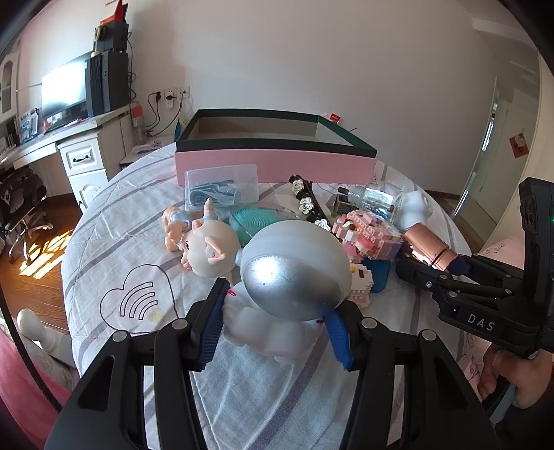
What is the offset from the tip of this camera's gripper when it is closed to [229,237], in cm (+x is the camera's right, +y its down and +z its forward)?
(-2.8, -2.9, 0.6)

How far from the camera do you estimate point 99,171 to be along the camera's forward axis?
778 mm

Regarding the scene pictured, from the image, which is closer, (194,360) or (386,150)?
(194,360)

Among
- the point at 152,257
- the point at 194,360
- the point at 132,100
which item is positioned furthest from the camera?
the point at 132,100

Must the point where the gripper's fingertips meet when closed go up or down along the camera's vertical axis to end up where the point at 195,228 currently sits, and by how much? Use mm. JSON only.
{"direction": "up", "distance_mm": 34}

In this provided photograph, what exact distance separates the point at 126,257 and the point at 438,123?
250.0 centimetres

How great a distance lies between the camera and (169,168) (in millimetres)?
279

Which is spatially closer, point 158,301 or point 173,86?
point 158,301

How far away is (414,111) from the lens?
139.7 centimetres

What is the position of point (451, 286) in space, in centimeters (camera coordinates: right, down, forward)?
(12.4, 4.0, 10.4)

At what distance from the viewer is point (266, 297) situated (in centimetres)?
7.5

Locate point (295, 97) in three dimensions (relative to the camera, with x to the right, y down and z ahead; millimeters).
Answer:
(161, -886, 1254)

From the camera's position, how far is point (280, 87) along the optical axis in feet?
3.912

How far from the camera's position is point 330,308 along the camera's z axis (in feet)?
0.247

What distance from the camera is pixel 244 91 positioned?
117.0 centimetres

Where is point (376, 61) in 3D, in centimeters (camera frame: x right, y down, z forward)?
(79.6, -126.7, 110.1)

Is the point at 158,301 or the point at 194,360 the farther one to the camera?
the point at 158,301

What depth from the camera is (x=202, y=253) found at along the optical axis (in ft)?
0.414

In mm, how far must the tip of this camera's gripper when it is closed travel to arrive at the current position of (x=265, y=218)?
55

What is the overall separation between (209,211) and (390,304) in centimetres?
15.6

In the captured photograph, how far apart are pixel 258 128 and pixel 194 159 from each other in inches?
10.15

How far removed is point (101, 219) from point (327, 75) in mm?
1555

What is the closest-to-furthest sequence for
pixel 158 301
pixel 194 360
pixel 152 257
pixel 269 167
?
pixel 194 360, pixel 158 301, pixel 152 257, pixel 269 167

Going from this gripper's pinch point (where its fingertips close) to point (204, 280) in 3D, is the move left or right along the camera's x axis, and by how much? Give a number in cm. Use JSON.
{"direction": "left", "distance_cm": 4.9}

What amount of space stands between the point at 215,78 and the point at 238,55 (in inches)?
8.12

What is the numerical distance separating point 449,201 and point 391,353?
331.9 centimetres

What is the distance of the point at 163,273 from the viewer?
0.145 m
